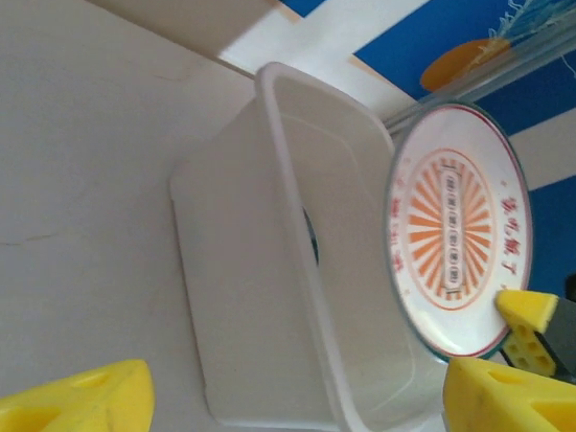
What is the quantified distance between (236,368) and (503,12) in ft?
2.16

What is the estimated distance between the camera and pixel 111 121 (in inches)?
16.91

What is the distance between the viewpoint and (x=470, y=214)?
0.990 feet

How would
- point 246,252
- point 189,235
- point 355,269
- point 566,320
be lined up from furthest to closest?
point 355,269, point 189,235, point 246,252, point 566,320

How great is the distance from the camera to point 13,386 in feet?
0.94

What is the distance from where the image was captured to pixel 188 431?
370mm

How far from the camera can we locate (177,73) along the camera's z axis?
52.9 cm

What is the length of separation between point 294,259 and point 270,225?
0.04m

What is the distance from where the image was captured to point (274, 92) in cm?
34.5

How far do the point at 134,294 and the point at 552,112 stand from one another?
0.75 metres

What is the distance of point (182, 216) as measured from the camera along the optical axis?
431mm

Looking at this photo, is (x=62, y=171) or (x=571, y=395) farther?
(x=62, y=171)

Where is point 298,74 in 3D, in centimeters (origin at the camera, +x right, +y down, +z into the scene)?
(1.0, -13.1, 38.4)

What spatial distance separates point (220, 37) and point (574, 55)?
609 millimetres

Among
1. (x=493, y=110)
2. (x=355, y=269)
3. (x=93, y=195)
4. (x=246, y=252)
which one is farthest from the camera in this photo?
(x=493, y=110)

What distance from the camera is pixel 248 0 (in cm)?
52.3

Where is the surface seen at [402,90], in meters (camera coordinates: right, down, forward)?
(0.223, -0.244, 0.801)

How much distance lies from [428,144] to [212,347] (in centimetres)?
26.3

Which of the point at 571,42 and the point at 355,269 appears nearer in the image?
the point at 355,269

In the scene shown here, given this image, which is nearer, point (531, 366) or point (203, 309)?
point (531, 366)

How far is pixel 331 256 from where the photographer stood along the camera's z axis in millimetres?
533

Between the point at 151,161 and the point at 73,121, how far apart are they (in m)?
0.08

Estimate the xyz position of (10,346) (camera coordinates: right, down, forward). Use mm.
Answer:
(-201, 95, 295)
